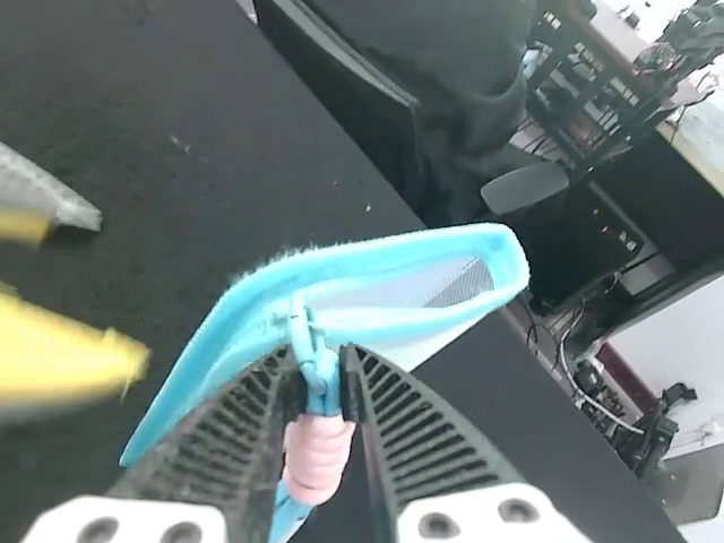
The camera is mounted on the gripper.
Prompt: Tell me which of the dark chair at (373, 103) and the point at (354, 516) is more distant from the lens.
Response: The dark chair at (373, 103)

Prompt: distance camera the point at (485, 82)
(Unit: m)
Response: 0.690 meters

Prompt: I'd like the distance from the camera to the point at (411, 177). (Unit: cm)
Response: 70.8 centimeters

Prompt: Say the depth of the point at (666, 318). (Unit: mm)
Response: 1293 millimeters

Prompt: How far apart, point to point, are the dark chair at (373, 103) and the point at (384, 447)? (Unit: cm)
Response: 58.5 centimeters

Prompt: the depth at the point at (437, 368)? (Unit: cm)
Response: 42.5 centimeters

